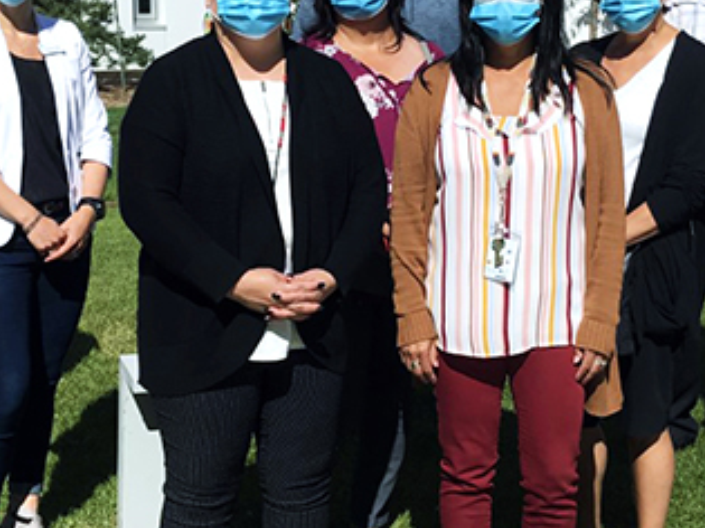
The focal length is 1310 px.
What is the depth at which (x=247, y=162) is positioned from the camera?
361 centimetres

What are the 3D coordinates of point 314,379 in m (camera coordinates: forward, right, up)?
(3.83, -0.11, -0.34)

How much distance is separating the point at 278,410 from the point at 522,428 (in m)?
0.74

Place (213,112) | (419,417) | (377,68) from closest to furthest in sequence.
(213,112), (377,68), (419,417)

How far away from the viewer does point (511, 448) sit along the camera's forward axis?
6.05m

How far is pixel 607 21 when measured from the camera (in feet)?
14.7

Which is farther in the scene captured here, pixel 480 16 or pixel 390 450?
pixel 390 450

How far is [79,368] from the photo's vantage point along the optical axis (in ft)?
24.0

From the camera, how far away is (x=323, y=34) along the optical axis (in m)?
4.55

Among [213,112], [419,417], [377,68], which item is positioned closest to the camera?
[213,112]

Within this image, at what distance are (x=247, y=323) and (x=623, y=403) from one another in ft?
4.73

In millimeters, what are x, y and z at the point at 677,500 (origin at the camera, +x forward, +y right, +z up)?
(5379, 1342, -976)

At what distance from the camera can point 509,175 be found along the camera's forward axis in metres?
3.74

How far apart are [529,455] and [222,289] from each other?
3.58ft

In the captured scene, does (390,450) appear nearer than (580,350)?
No

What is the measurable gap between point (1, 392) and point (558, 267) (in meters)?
1.93

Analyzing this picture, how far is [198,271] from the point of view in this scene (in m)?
3.54

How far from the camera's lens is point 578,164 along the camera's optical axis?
380 cm

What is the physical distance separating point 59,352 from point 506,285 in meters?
1.80

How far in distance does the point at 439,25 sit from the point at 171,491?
6.99 feet

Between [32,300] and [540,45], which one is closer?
[540,45]

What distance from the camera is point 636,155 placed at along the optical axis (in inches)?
169

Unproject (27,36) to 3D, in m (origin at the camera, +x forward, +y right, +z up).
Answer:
(4.54, -1.12, 0.78)
